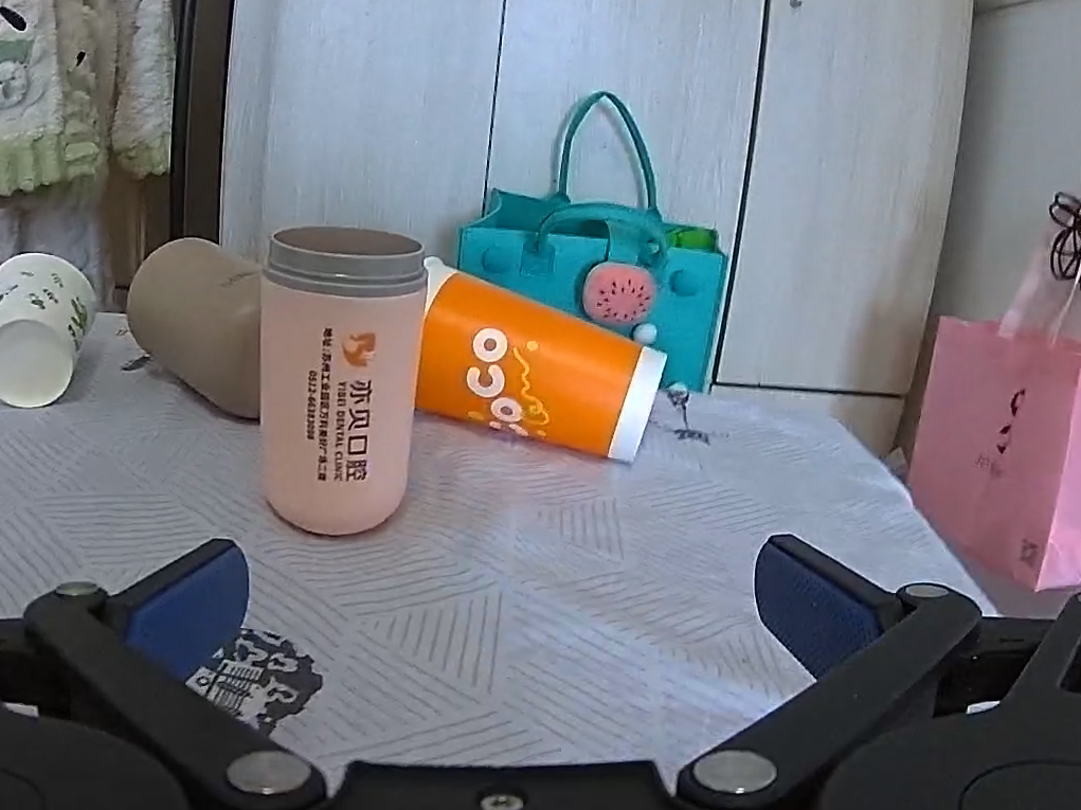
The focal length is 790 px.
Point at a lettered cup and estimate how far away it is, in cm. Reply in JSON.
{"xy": [337, 387], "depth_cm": 27.0}
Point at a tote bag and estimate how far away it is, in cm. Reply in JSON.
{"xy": [596, 286], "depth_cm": 81.0}
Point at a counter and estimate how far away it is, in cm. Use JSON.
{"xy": [596, 582], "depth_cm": 29.1}
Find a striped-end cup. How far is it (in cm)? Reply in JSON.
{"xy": [543, 392], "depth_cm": 37.8}
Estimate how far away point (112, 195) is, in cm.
102.5
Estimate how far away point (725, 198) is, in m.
1.01
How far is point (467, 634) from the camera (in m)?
0.25
